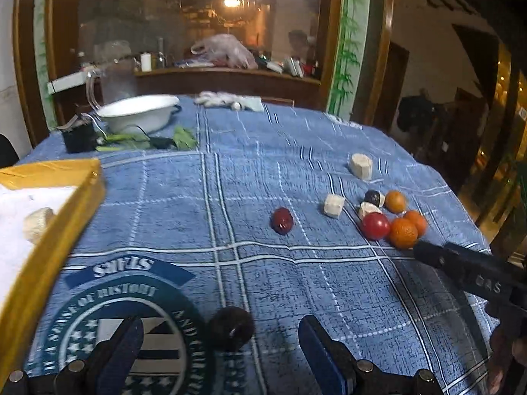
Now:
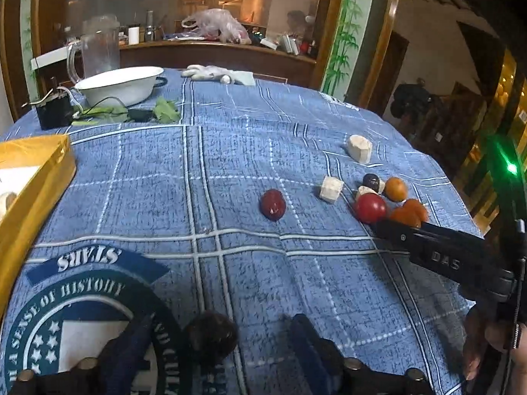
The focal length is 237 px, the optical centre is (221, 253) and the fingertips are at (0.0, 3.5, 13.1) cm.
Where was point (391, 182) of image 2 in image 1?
[391, 195]
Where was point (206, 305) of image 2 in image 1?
[227, 304]
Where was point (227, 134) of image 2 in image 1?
[240, 160]
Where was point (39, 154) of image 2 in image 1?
[71, 176]
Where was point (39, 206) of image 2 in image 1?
[76, 222]
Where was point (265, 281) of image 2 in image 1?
[276, 283]
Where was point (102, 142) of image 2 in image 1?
[128, 168]
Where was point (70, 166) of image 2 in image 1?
[101, 187]
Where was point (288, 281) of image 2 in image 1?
[296, 284]
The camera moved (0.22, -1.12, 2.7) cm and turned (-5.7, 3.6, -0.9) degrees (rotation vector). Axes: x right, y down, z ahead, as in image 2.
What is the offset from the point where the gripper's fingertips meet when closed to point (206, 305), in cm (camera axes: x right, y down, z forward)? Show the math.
Same point in image 1: (227, 304)
Lens distortion: small
With the camera's turn undone = (227, 304) rotated by (5.7, -3.6, 0.9) degrees = (212, 280)
Shift in y = 280 - 305 = -25 px
Pixels from centre = 280 - 253 = 27 px
Depth = (focal length * move down - pixels from centre * move ahead) / shift = (237 * (-1.12) - 27 * 2.7) / (-25) = (-265.44 - 72.9) / (-25) = -338.34 / (-25) = 13.5 cm
Right of the camera = (x - centre x) * depth / focal length = (206 - 221) * 13.5 / 237 = -0.9 cm
Down from the camera = (y - centre y) * depth / focal length = (305 - 253) * 13.5 / 237 = 3.0 cm
From the fingertips = (right, down, depth) - fingertips = (-0.9, 3.0, 13.5) - (0.0, 3.5, 13.1) = (-0.9, -0.5, 0.4) cm
Between the fingers? maybe
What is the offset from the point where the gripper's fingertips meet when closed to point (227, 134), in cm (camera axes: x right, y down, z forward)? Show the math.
Same point in image 1: (240, 160)
Lens distortion: too large to triangulate
Estimated depth: about 21.8 cm
Right of the camera: about 0.6 cm
Down from the camera: about -12.1 cm
From the fingertips = (right, down, depth) - fingertips = (0.6, -12.1, 21.8) - (0.0, 3.5, 13.1) = (0.6, -15.6, 8.7) cm
Between the fingers? no
